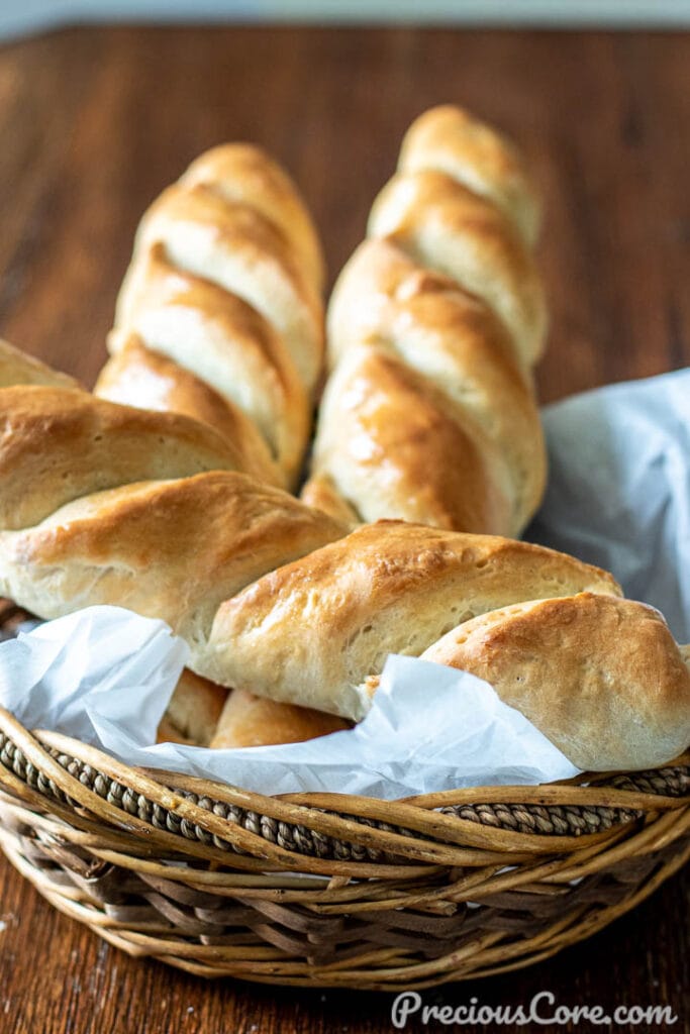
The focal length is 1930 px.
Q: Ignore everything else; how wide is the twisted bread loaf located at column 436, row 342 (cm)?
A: Roughly 7.3 centimeters.
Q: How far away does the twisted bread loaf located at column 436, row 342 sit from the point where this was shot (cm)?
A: Roughly 65.6 centimeters.
